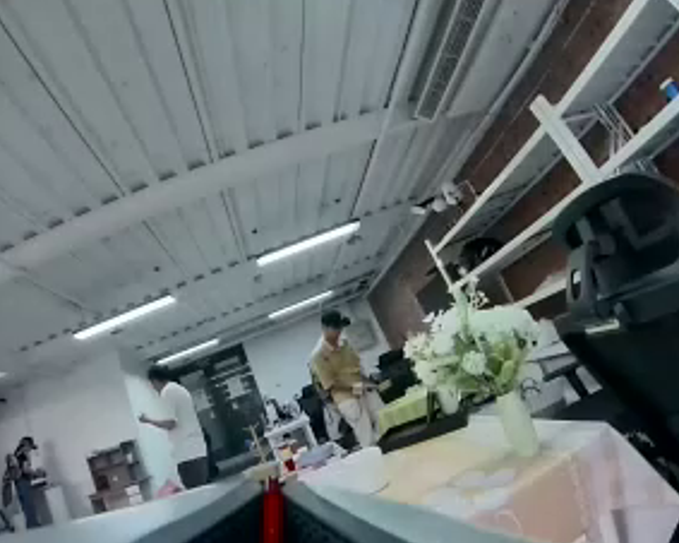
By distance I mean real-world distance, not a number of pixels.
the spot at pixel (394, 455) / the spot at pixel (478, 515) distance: 0.5 meters.
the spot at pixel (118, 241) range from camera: 2.9 meters.
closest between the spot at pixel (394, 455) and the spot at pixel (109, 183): The spot at pixel (394, 455).
